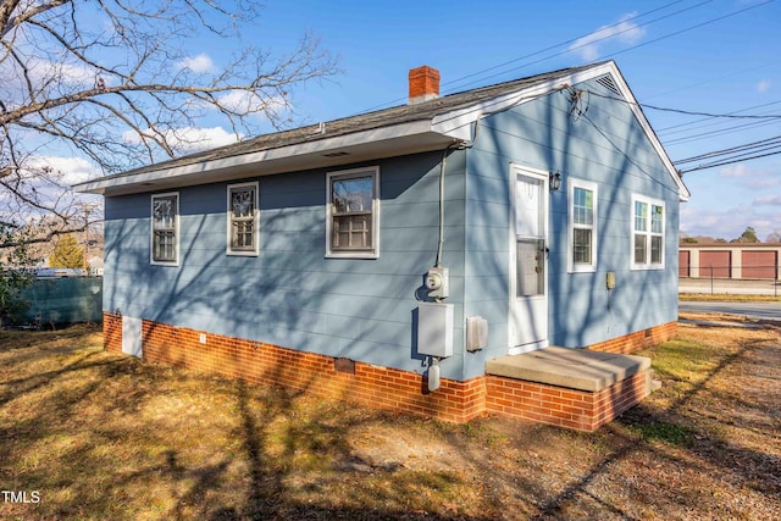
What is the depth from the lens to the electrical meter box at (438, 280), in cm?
550.0
